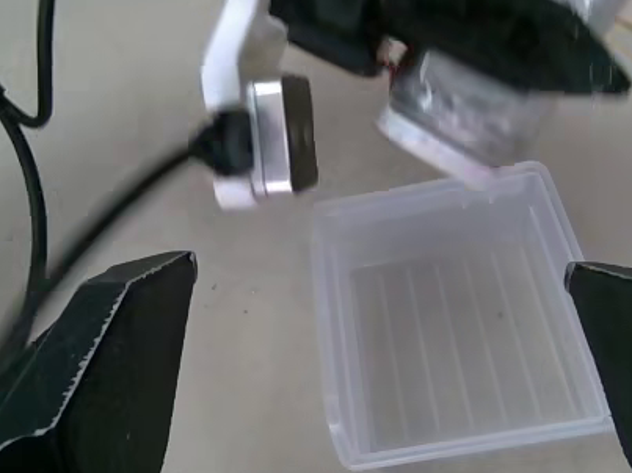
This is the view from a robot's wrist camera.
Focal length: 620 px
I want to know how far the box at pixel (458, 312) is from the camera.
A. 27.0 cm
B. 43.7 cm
A. 27.0 cm

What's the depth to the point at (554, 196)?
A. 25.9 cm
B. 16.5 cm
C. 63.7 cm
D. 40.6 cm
A. 25.9 cm

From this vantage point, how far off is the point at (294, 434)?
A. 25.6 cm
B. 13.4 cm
A. 25.6 cm

